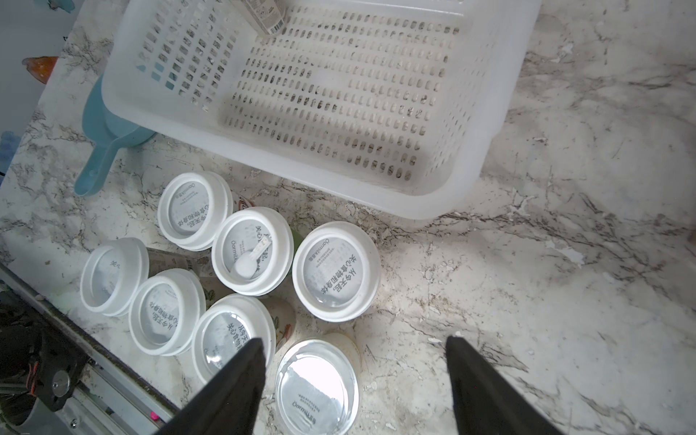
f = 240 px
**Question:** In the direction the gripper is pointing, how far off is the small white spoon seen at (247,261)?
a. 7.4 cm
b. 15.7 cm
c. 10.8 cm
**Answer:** c

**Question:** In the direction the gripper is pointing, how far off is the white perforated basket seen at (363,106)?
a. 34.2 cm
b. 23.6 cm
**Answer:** b

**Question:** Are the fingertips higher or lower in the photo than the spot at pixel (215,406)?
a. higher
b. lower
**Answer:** a

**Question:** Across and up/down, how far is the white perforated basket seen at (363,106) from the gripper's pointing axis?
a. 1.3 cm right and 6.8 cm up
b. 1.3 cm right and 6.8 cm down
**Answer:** a

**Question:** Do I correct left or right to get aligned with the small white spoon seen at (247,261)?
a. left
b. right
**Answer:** a

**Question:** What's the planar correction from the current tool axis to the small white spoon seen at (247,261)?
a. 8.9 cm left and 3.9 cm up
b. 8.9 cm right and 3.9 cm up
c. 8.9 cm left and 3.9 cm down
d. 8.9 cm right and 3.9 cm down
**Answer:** c

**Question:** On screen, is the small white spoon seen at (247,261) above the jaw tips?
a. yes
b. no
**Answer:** a

